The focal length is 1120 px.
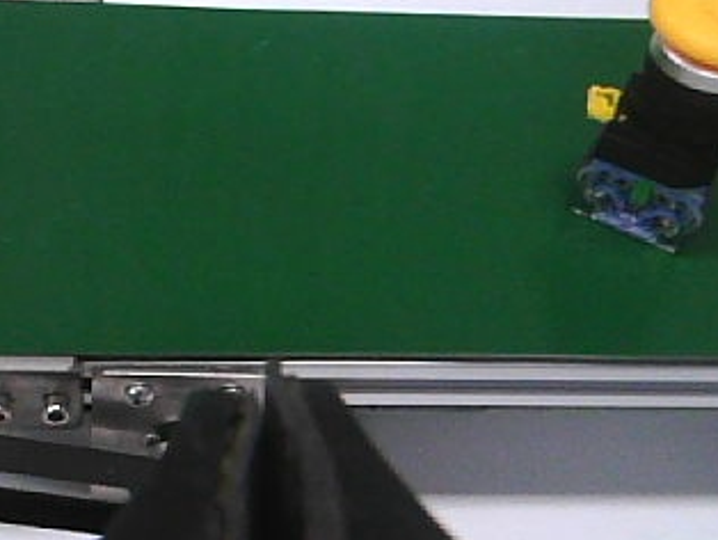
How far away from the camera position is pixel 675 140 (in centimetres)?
31.7

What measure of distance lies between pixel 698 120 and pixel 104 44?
0.187 m

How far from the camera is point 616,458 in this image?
374mm

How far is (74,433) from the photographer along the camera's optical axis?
296 mm

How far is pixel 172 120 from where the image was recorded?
0.347 meters

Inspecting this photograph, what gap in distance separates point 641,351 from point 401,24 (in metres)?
0.148

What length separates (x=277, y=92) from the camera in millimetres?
362

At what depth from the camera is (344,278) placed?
12.43 inches

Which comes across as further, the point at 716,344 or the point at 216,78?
the point at 216,78

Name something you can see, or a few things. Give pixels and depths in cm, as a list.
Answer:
- yellow button [689,106]: 30.9 cm

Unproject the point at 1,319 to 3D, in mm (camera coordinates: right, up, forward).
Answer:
(-94, -13, 288)

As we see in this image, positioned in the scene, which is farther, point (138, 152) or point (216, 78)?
point (216, 78)

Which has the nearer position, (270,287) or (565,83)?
(270,287)

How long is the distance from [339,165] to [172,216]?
0.184 feet

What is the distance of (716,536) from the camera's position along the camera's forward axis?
361 mm

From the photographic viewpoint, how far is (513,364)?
30.7cm

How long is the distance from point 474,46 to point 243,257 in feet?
0.424

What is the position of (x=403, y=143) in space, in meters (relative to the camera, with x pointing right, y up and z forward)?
(0.014, 0.040, 0.355)
